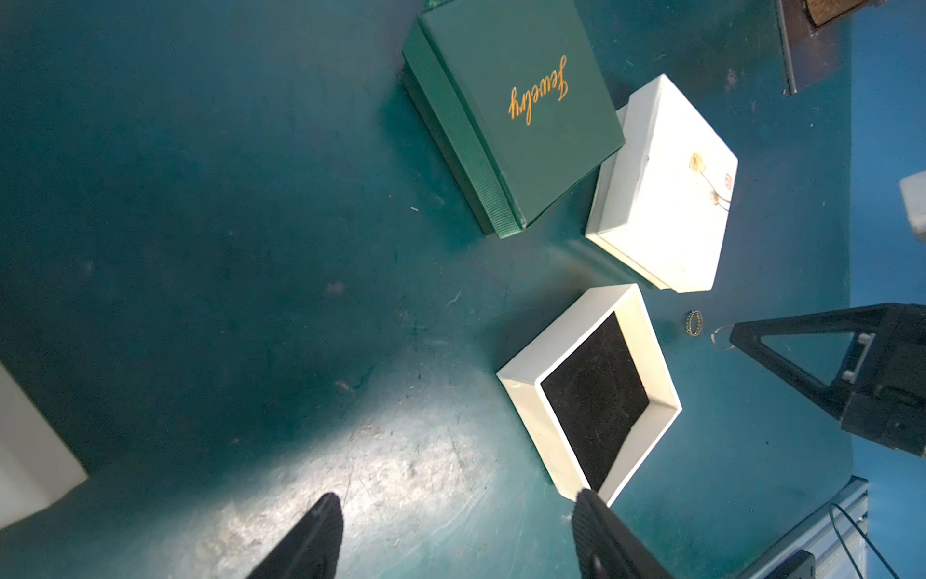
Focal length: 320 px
Question: Which side of the small white box at column 615, row 302 do I nudge, right or left, so it ends up closer to the middle of the image?
Options: right | left
Answer: right

Question: If the robot turns its camera a little to the left, does the small white box at column 615, row 302 move toward the middle of the view?
Options: no | yes
Answer: no

